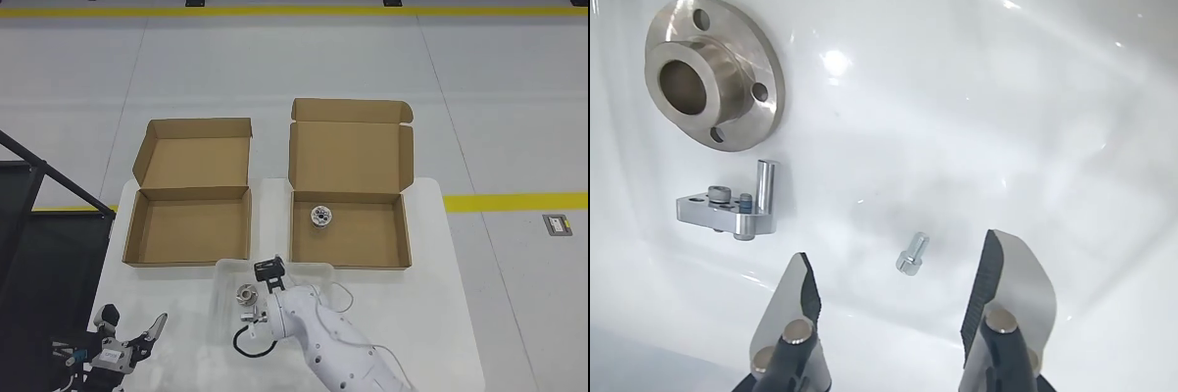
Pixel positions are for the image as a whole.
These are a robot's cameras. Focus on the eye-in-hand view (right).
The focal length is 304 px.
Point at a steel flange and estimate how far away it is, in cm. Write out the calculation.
Location: (715, 75)
Edges: (655, 14), (773, 132)
Size in the image = √((773 − 655)² + (132 − 14)²) = 167 px
Physical size ≈ 6.3 cm
Distance = focal length × physical size / size in the image = 304 × 6.3 / 167 = 11.5 cm
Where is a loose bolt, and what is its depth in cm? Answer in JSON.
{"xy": [911, 254], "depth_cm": 16.6}
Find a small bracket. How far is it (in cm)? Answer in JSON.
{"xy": [731, 207], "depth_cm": 15.0}
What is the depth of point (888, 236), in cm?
16.5
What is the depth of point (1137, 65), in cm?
10.5
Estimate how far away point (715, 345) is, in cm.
24.3
